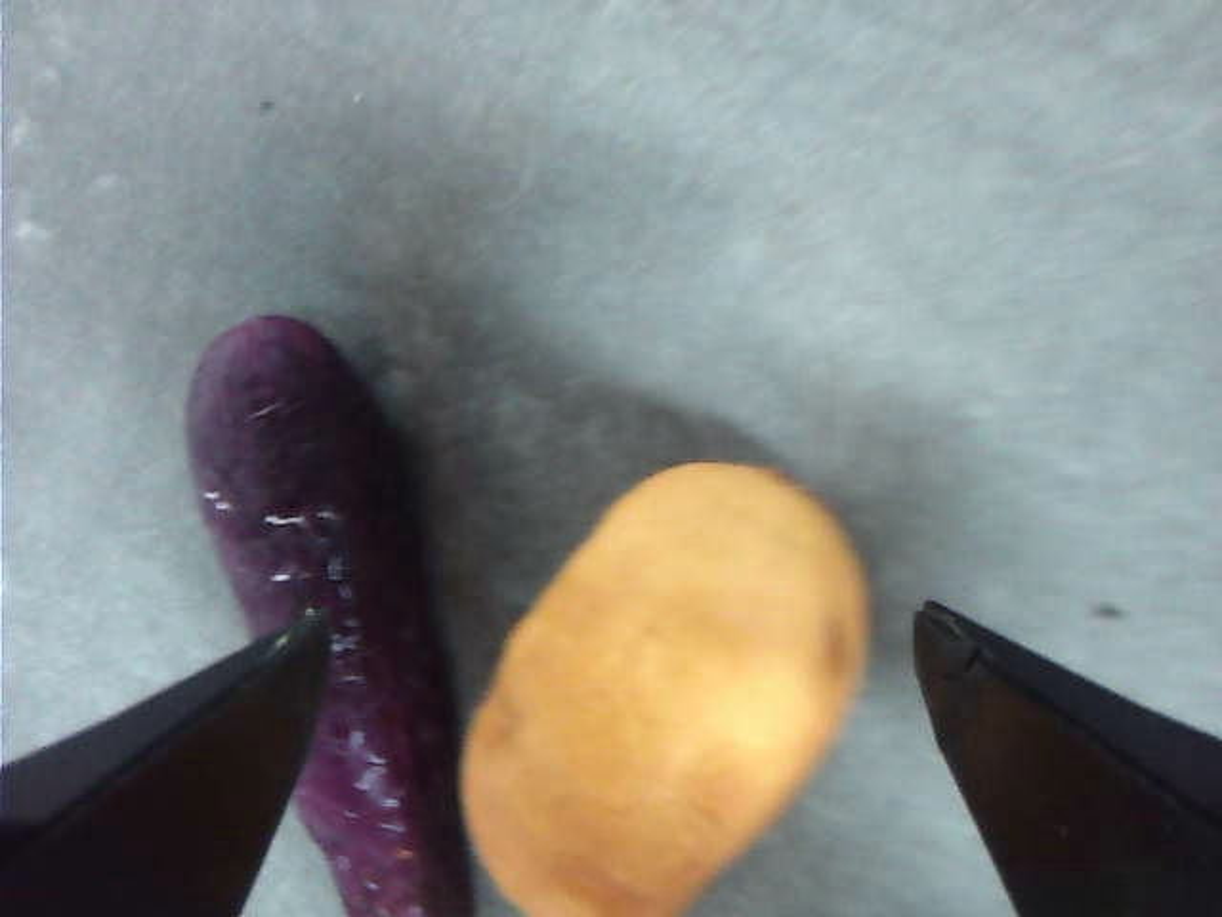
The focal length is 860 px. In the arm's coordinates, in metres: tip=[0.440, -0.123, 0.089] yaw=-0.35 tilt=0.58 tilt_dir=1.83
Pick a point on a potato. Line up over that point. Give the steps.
Potato: at (669, 690)
Spot straight below the gripper: (657, 627)
Error right in the picture ≈ 0.002 m
Error up in the picture ≈ -0.010 m
Picture right, in the arm's axes = (cos(yaw), sin(yaw)) = (cos(-0.35), sin(-0.35)) = (0.939, -0.343)
Picture up, in the arm's axes = (-sin(yaw), cos(yaw)) = (0.343, 0.939)
Move = error right × picture right + error up × picture up = 0.002 × (0.939, -0.343) + (-0.010) × (0.343, 0.939) = (-0.002, -0.010) m
Target = tip + move = (0.440, -0.123) + (-0.002, -0.010) = (0.438, -0.133) m
Length of the move = √((-0.002)² + (-0.010)²) = 0.010 m
Lined up before the move (within 0.02 m)? 0.010 < 0.02, so yes
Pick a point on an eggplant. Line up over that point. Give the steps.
Eggplant: at (327, 575)
Spot straight below the gripper: (657, 627)
Error right in the picture ≈ -0.084 m
Error up in the picture ≈ 0.009 m
Picture right, in the arm's axes = (cos(yaw), sin(yaw)) = (cos(-0.35), sin(-0.35)) = (0.939, -0.343)
Picture up, in the arm's axes = (-sin(yaw), cos(yaw)) = (0.343, 0.939)
Move = error right × picture right + error up × picture up = -0.084 × (0.939, -0.343) + 0.009 × (0.343, 0.939) = (-0.076, 0.037) m
Target = tip + move = (0.440, -0.123) + (-0.076, 0.037) = (0.364, -0.086) m
Length of the move = √((-0.076)² + 0.037²) = 0.085 m
Lined up before the move (within 0.02 m)? 0.085 ≥ 0.02, so no
